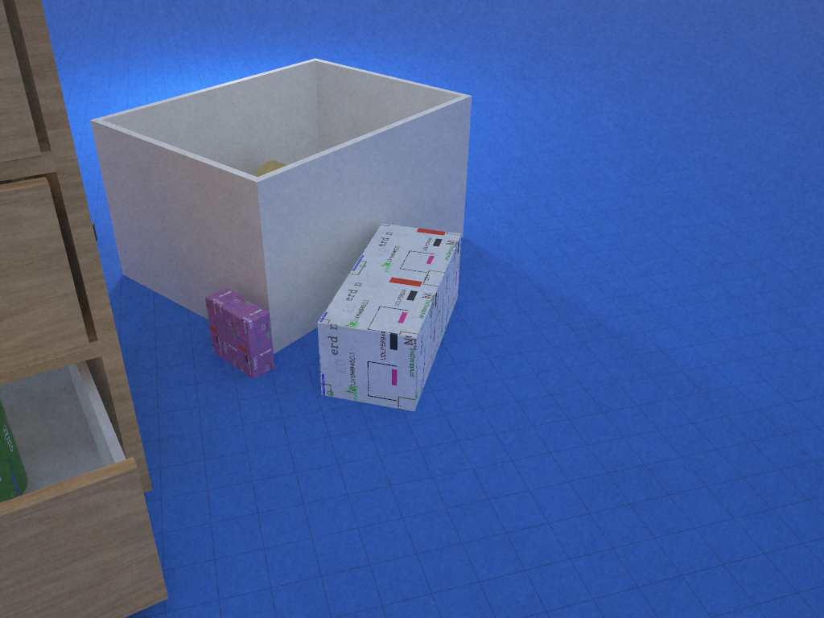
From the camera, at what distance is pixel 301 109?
121.0 centimetres

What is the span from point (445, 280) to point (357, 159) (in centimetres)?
17.8

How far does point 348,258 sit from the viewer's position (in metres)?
0.959

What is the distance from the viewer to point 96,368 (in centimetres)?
70.4

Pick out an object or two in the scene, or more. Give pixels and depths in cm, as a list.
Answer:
- box (241,332): 83.9 cm

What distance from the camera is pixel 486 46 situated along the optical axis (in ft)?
7.248

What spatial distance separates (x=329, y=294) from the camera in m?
0.953

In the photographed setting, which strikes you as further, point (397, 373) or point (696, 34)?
point (696, 34)

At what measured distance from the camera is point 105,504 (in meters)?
0.523

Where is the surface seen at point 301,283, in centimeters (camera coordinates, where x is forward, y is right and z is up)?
(90.1, -13.1, 3.0)

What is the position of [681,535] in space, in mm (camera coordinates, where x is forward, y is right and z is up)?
(684, 243, -204)

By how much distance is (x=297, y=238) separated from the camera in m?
0.867

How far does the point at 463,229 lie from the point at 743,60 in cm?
138.4

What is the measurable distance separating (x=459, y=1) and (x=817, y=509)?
245.5 centimetres

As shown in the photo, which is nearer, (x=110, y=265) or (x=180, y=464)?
(x=180, y=464)

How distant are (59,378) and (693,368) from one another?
0.712 meters

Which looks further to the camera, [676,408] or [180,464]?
[676,408]

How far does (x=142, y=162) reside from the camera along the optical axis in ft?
2.975
